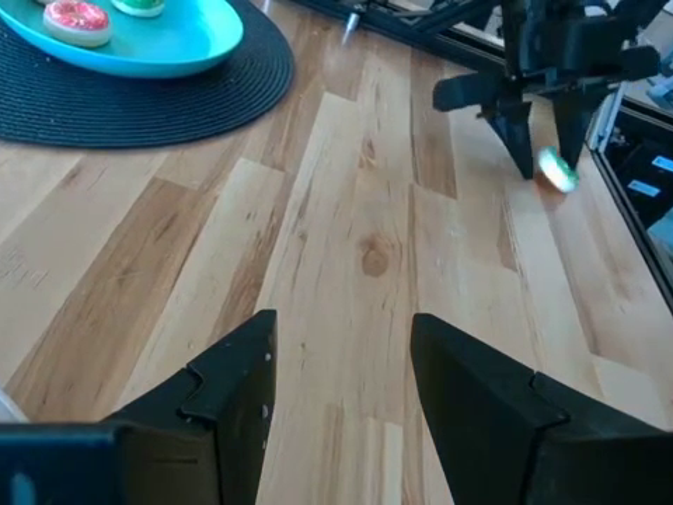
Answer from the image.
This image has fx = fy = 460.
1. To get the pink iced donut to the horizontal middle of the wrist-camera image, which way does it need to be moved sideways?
right
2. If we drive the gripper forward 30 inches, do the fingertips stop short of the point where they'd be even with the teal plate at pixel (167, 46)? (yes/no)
no
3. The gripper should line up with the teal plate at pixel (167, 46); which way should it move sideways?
left
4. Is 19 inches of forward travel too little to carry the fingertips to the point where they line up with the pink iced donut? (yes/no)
no
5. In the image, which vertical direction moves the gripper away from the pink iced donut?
down
